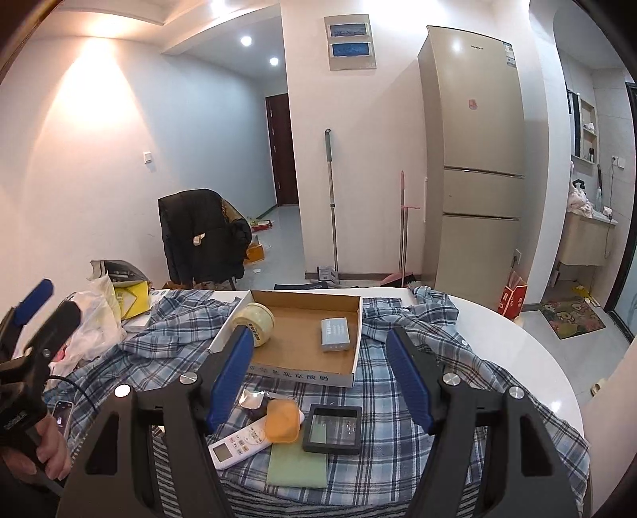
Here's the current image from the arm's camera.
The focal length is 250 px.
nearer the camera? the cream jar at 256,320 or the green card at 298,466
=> the green card
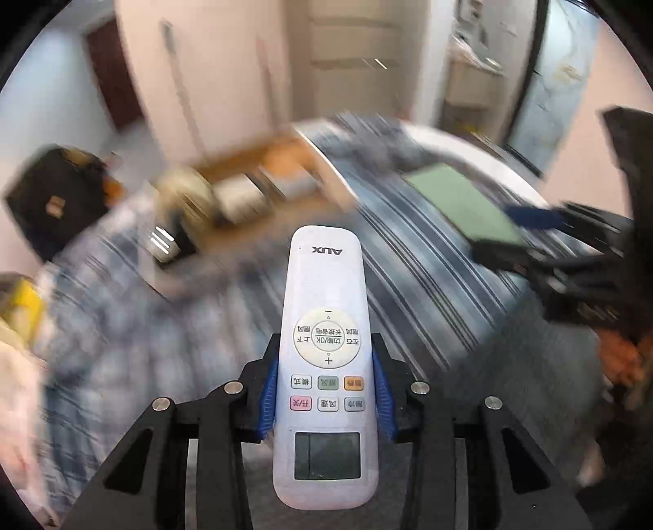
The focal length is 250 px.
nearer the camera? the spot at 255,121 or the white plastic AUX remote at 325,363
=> the white plastic AUX remote at 325,363
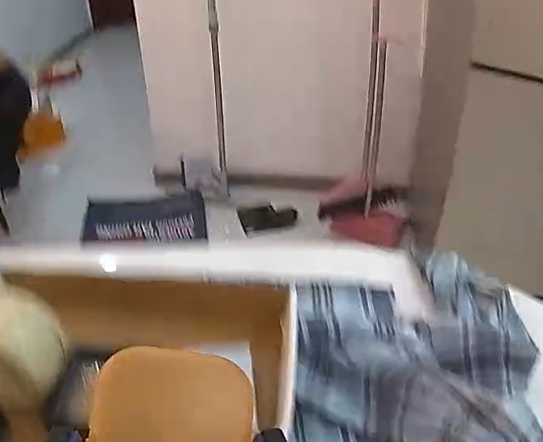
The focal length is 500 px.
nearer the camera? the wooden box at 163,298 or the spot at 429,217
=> the wooden box at 163,298
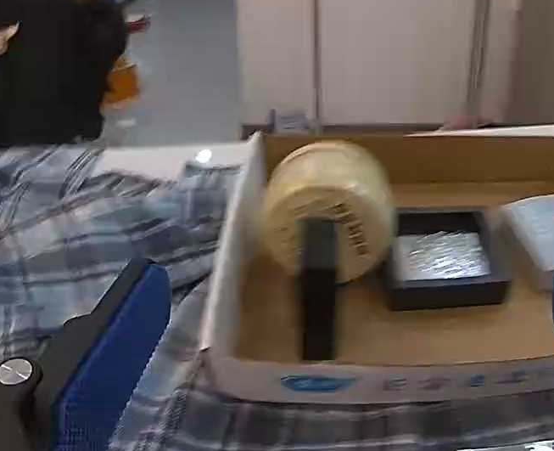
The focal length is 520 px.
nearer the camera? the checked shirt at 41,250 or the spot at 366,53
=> the checked shirt at 41,250
